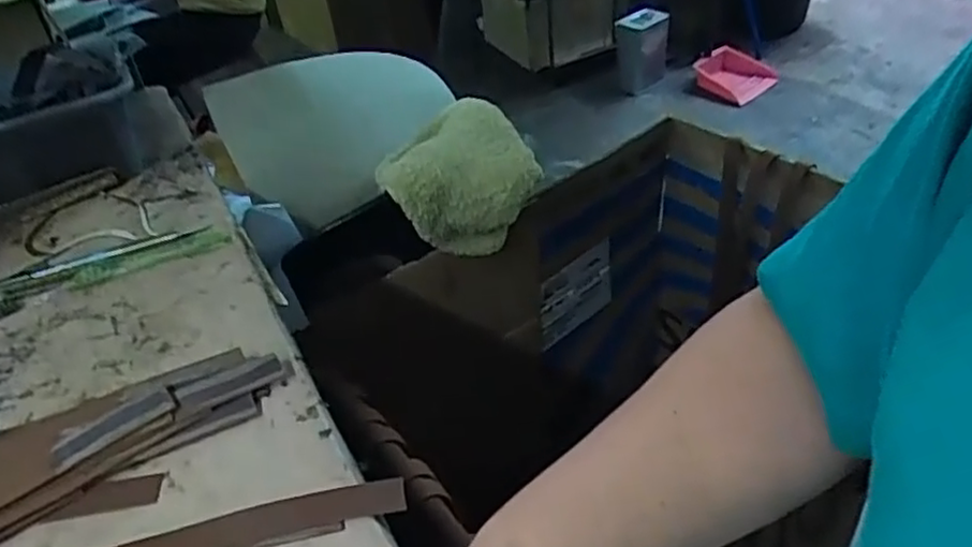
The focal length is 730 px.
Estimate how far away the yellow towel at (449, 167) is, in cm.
79.9
